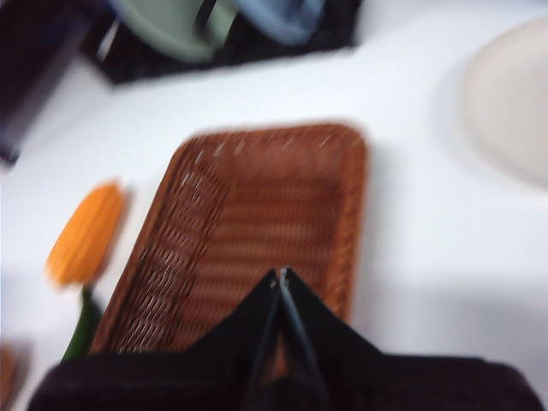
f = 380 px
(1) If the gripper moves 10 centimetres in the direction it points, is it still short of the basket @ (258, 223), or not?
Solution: Yes.
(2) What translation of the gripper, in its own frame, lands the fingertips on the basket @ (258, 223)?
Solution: 2.2 centimetres to the left, then 8.3 centimetres down, then 23.4 centimetres forward.
